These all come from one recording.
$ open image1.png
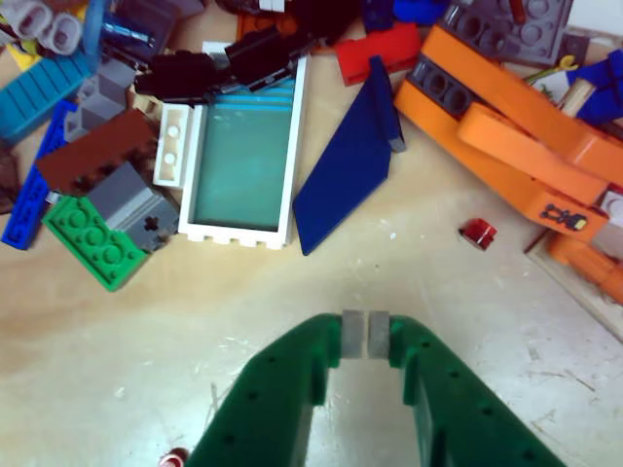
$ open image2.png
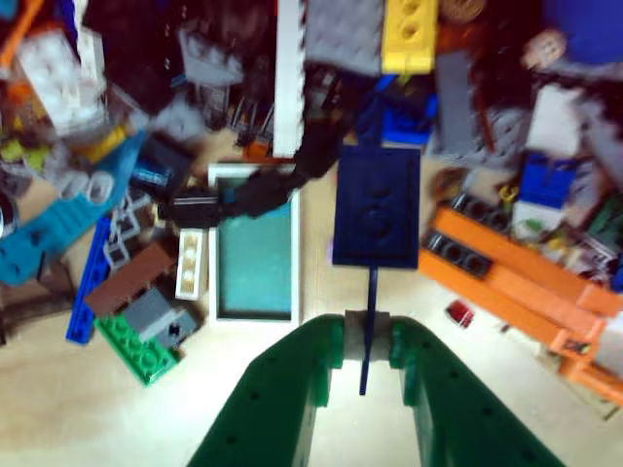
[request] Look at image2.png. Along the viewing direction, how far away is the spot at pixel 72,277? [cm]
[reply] It's 16.4 cm away.
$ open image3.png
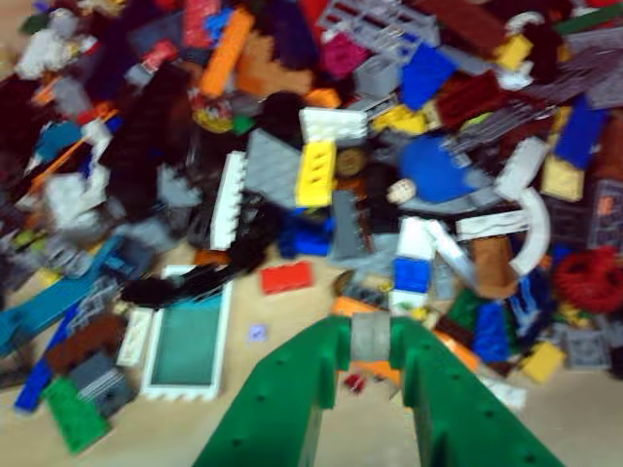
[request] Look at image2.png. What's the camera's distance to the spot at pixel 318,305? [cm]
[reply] The camera is 15.9 cm from the spot at pixel 318,305.
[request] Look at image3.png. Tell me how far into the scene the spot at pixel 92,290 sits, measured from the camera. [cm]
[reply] Maybe 19.6 cm.
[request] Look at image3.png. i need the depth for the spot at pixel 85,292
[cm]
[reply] Roughly 19.6 cm from the viewpoint.
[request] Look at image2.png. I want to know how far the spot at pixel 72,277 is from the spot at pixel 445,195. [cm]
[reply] About 17.8 cm, straight-line.
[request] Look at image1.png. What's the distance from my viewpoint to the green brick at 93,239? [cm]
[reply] The camera is 12.0 cm from the green brick at 93,239.
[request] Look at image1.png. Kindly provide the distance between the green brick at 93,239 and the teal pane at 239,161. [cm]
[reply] That's roughly 5.9 cm.
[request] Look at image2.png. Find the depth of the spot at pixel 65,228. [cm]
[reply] Its depth is about 15.7 cm.
